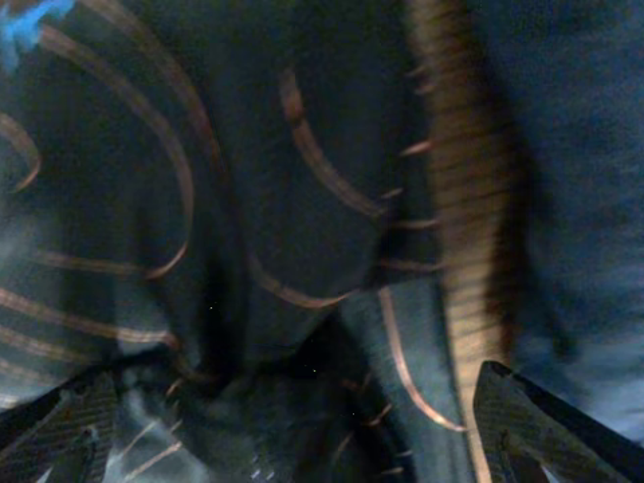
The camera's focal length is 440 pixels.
Prompt: Tell me how far into the scene the spot at pixel (333, 278) sits, measured from the camera. I need it in m.
Response: 0.101 metres

Prompt: i need the depth for the spot at pixel (632, 436)
I need it in m.
Response: 0.094 metres

Prompt: How far off is the spot at pixel (248, 228) from whoever took this picture, in m?
Response: 0.093 metres

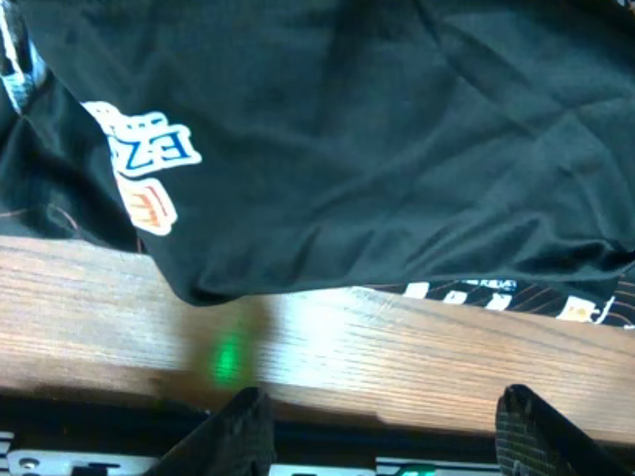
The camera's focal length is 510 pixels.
Prompt: Tell me how far into the scene the spot at pixel (265, 84) sits, measured from the camera. I need it in m.
Response: 0.155 metres

Prompt: i need the depth for the spot at pixel (157, 215)
I need it in m.
Response: 0.184 metres

Prompt: How far off is the spot at pixel (228, 140) from whoever took this picture, in m?
Response: 0.167 metres

